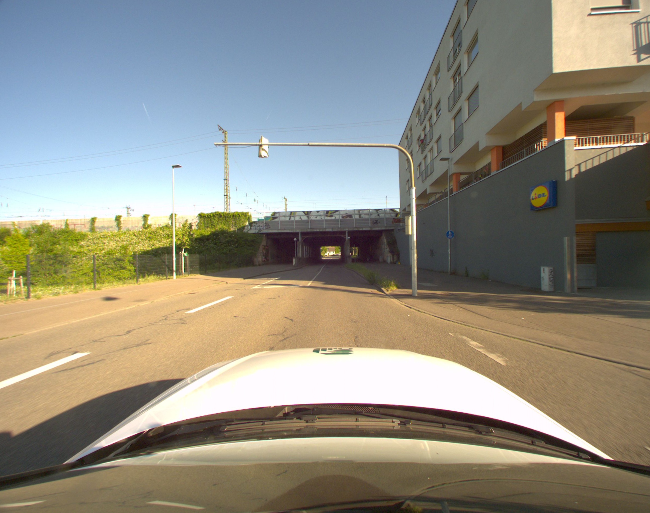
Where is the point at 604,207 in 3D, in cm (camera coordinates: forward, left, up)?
(966, -1093, 188)

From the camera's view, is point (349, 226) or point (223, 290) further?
point (349, 226)

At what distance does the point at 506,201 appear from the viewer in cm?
1184

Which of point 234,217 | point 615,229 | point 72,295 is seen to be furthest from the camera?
point 234,217

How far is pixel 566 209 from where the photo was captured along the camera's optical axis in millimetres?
8865

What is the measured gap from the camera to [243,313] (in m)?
6.76

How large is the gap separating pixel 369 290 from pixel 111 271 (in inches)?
1280

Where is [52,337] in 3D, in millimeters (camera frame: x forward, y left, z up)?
(5327, 6065, -1788)

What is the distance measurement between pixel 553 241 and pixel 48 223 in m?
67.4

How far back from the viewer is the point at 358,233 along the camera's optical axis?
4195 cm

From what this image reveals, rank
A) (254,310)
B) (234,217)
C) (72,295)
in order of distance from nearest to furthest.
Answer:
(254,310)
(72,295)
(234,217)

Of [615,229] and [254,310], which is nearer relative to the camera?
[254,310]

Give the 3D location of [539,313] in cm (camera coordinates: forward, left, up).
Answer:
(626, -540, -148)

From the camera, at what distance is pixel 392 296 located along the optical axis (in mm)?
9649

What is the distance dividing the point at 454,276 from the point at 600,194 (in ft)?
24.1

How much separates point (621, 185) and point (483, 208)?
5028mm

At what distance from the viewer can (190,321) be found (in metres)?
6.14

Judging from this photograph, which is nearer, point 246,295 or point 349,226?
point 246,295

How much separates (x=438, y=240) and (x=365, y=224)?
69.0ft

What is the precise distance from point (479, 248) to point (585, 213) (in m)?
4.85

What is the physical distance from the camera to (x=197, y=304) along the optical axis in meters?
8.60

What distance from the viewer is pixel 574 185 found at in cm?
887

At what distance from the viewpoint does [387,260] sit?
120 feet
